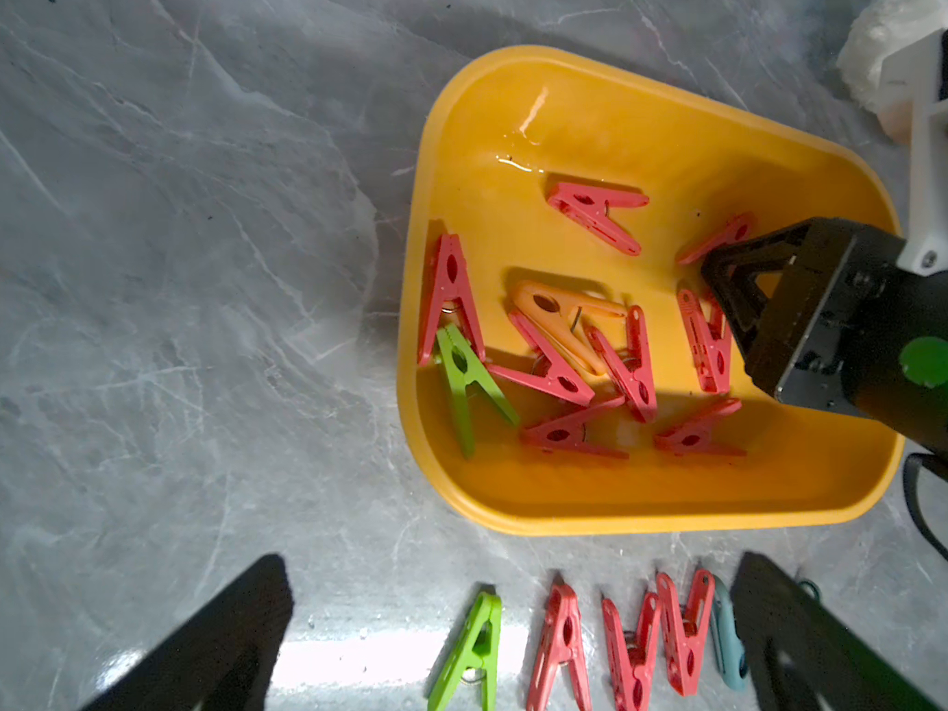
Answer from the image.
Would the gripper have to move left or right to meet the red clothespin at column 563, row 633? That's right.
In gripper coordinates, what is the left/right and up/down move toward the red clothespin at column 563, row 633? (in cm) Shift 2.0 centimeters right and 13.9 centimeters down.
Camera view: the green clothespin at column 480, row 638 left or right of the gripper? That's left.
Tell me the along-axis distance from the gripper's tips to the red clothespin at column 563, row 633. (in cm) Something like 7.1 centimeters.
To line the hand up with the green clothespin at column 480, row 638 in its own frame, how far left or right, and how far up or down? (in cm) You'd move 1.9 centimeters left and 13.3 centimeters down.
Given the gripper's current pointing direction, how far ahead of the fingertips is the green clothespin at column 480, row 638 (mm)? The green clothespin at column 480, row 638 is 65 millimeters ahead.
